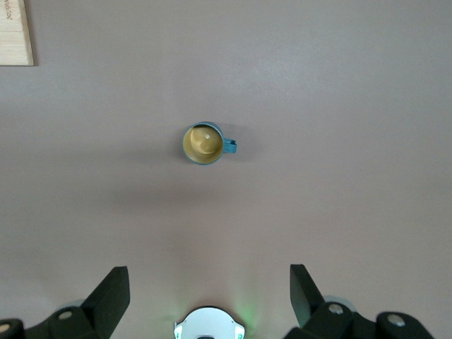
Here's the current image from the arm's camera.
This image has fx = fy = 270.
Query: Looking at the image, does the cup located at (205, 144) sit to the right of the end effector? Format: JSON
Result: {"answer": false}
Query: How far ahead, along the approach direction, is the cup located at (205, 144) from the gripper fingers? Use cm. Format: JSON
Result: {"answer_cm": 44.4}
